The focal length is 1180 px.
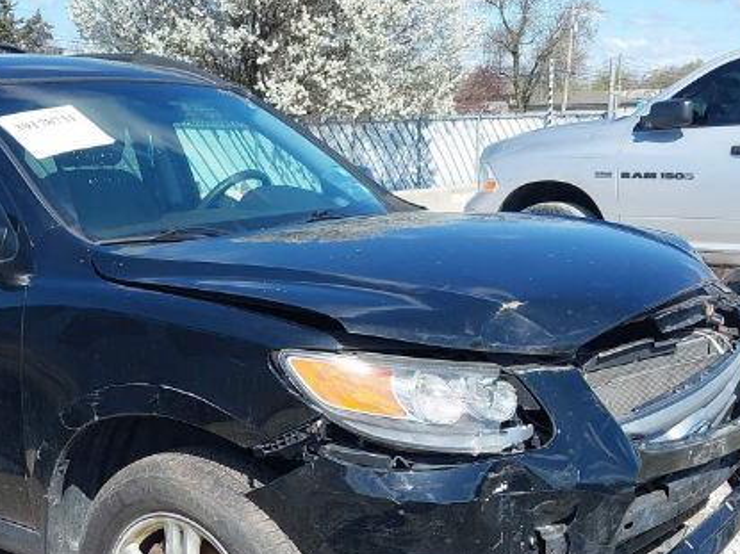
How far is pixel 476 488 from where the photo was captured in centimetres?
268

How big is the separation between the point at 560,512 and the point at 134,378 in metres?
1.12

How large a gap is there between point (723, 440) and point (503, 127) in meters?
21.6

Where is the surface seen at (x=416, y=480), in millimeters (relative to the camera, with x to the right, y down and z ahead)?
(105, 463, 2681)

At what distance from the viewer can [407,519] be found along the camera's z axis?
8.77 feet

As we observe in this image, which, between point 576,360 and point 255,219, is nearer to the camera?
point 576,360

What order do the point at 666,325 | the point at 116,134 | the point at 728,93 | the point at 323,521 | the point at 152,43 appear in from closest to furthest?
the point at 323,521
the point at 666,325
the point at 116,134
the point at 728,93
the point at 152,43

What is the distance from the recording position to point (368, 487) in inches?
106

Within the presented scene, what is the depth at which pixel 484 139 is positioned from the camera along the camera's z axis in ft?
78.1

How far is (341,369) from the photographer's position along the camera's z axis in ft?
9.08

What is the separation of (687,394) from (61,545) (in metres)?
1.79

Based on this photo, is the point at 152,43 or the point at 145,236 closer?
the point at 145,236

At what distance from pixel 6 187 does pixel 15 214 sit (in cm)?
10

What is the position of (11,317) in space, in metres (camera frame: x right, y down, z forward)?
(-1.02, 0.11, 3.28)

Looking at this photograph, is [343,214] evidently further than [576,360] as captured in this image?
Yes

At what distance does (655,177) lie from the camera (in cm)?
892

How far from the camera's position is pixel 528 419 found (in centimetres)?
282

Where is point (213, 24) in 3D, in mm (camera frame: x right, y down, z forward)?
(-2418, -3860, 18290)

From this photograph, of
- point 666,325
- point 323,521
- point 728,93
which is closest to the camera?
point 323,521

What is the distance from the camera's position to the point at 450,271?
3078 millimetres

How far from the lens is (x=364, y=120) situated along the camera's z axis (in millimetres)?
20400

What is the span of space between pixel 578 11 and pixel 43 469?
190 ft

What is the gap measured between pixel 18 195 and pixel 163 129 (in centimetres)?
75
